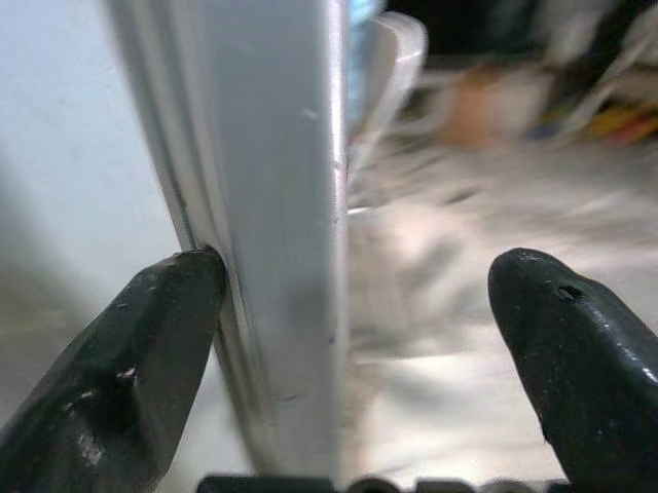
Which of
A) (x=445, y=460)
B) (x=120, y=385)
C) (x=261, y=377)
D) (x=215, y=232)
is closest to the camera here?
(x=120, y=385)

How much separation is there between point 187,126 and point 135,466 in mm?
60

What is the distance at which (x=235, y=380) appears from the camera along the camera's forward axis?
0.125 m

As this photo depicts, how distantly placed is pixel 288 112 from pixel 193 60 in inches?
0.75

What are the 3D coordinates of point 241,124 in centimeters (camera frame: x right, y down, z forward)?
(-1.8, -2.4, 8.1)

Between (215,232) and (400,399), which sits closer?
(215,232)

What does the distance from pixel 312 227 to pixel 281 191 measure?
1.1 centimetres

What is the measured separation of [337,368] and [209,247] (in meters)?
0.059

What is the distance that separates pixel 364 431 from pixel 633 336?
3.063ft

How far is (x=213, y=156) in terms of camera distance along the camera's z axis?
0.276 feet

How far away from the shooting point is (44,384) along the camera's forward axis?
60mm

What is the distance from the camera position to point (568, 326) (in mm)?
73

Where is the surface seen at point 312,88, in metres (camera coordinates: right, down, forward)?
(-0.004, -0.030, 0.080)

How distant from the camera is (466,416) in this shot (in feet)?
3.038

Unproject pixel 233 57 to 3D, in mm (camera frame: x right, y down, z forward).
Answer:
(-17, -33, 74)

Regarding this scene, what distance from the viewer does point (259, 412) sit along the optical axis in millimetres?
129

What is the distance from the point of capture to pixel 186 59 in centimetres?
7.3

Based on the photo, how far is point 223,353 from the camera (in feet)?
0.397

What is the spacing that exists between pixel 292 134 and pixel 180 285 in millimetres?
37

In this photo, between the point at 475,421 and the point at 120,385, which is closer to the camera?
the point at 120,385

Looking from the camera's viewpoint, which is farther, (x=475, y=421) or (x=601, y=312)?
(x=475, y=421)

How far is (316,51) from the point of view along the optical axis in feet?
0.252

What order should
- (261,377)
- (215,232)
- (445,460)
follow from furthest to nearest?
1. (445,460)
2. (261,377)
3. (215,232)
